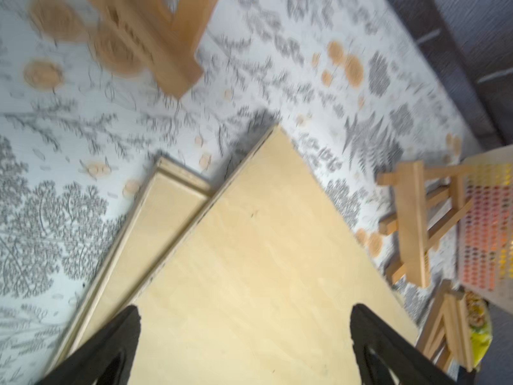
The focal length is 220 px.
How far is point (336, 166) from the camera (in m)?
0.302
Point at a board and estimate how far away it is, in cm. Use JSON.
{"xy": [244, 301], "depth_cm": 22.3}
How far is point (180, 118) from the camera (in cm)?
20.0
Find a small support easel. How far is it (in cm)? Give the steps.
Pixel: (445, 334)
Edge pixels: (423, 330), (468, 324)
Size in the image = √((468 − 423)² + (330 − 324)²) = 45 px
True size ≈ 9.2 cm
Depth = focal length × true size ÷ size in the image = 220 × 9.2 ÷ 45 = 45.0 cm
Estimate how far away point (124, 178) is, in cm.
18.1
